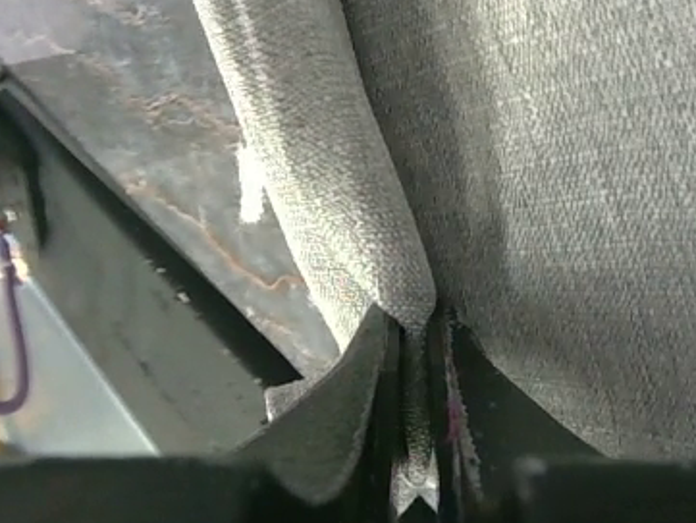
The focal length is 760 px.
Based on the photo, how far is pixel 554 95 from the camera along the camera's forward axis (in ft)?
0.377

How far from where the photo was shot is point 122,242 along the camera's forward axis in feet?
1.020

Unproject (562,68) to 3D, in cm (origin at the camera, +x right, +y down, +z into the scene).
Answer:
(3.3, -3.0, 11.2)

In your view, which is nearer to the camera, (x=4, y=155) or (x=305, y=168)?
(x=305, y=168)

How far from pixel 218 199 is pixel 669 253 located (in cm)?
14.6

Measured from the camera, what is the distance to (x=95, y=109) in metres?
0.282

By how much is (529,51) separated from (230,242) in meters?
0.133

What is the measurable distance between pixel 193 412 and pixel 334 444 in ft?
0.762

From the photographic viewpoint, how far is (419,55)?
0.444 feet

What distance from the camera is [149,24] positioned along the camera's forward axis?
22.0 cm

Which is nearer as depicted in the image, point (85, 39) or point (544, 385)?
point (544, 385)

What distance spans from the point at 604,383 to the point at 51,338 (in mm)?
405

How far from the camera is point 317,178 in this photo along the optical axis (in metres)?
0.142

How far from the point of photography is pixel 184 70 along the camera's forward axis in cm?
21.3

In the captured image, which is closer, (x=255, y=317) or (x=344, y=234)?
(x=344, y=234)

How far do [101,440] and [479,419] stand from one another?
40.9 cm

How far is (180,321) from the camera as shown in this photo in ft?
0.947

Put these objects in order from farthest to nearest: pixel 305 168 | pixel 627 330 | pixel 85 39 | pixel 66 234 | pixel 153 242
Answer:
1. pixel 66 234
2. pixel 153 242
3. pixel 85 39
4. pixel 305 168
5. pixel 627 330

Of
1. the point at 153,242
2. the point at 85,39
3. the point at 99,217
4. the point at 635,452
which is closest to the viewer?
the point at 635,452

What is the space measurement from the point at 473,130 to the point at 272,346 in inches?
5.19

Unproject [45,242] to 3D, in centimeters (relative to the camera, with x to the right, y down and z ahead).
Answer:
(-15.4, -1.1, 40.3)

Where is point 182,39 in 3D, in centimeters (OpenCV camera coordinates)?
(-4.5, -6.0, 20.7)

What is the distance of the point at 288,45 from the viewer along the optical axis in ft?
0.450
